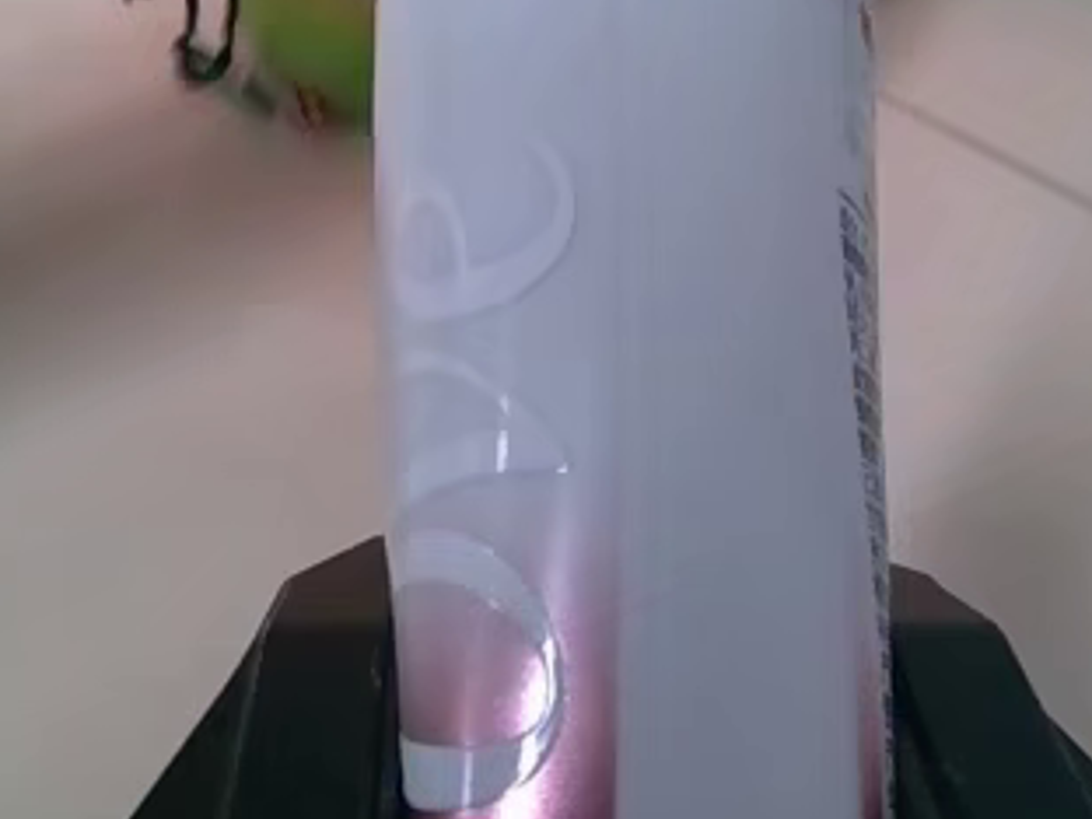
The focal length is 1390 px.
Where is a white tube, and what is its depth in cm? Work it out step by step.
Location: (624, 19)
Opposite edges: (393, 478), (862, 468)
Apparent span = √((862 - 393)² + (478 - 468)²) = 469 px
True span ≈ 2.4 cm
Distance from the camera = focal length × true span / apparent span = 1390 × 2.4 / 469 = 7.1 cm
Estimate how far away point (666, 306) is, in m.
0.07
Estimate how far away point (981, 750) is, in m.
0.07
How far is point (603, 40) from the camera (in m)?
0.07
